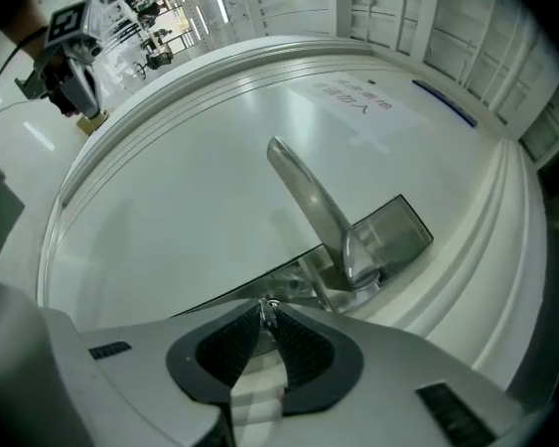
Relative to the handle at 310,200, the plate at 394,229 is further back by 47 mm.
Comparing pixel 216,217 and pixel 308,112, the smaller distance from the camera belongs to pixel 216,217.
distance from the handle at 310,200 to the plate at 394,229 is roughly 122 mm
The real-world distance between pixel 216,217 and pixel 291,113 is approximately 242 mm.
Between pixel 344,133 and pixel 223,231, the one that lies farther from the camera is pixel 344,133.
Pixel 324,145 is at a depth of 211 mm.
